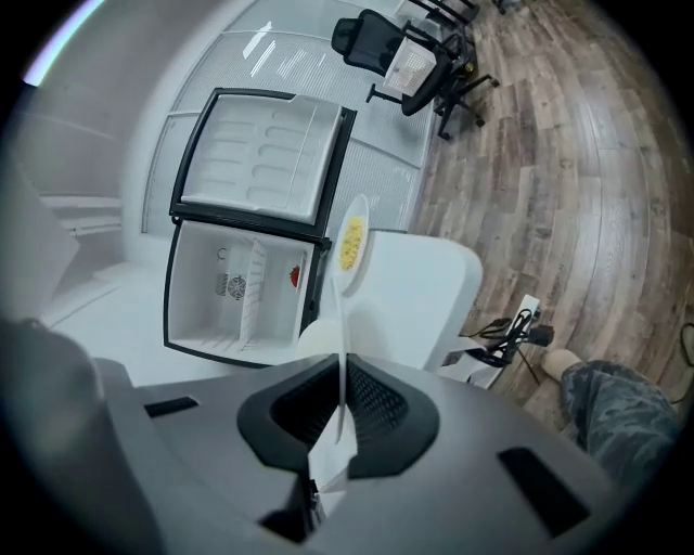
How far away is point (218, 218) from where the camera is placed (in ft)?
1.142

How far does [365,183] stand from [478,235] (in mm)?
877

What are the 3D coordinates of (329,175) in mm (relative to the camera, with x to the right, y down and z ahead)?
(-48, -266, 397)

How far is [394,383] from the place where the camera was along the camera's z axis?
69mm

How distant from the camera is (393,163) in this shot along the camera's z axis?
1192 mm

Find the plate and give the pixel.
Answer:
(345,324)

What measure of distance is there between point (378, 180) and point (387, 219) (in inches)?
12.83

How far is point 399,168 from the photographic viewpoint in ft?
3.990

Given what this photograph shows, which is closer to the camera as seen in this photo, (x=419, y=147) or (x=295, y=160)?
(x=295, y=160)

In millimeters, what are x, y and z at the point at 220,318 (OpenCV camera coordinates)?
(-518, 180, 562)

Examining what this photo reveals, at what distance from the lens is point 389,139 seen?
1.125 metres

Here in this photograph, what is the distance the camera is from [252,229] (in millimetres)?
416

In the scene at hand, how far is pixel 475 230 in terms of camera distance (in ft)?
2.482

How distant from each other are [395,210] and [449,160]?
58.5 centimetres

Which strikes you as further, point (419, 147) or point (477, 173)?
point (419, 147)

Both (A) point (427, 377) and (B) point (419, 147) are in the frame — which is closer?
(A) point (427, 377)

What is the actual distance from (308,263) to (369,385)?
0.430 m

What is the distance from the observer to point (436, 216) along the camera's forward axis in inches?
42.12
